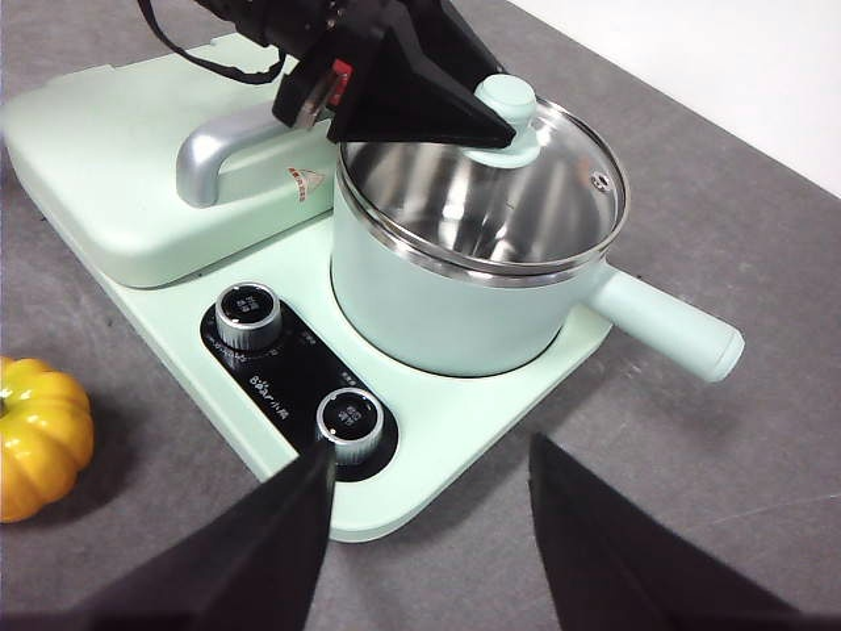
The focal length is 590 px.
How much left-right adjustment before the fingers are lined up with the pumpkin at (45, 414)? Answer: 18.7 cm left
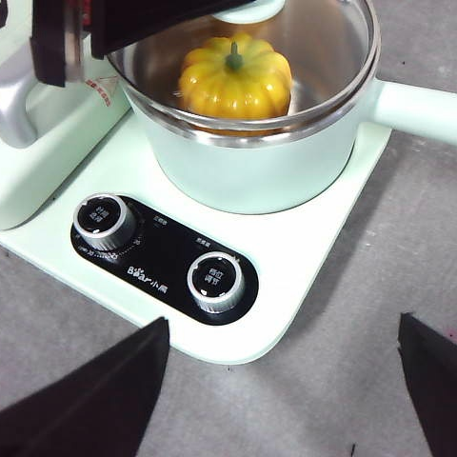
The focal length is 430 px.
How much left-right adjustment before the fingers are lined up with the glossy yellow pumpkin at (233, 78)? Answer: 3.2 cm left
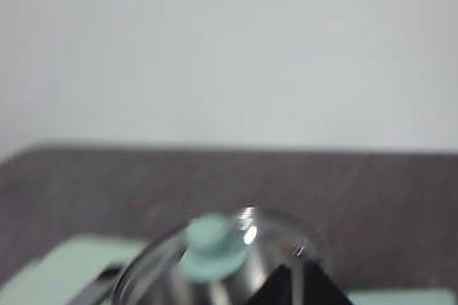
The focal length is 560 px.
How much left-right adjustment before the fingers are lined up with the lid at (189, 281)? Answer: 8.1 cm left
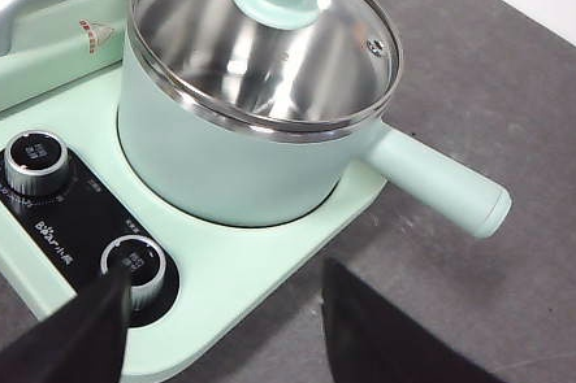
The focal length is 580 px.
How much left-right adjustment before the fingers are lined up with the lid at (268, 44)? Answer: 2.4 cm right
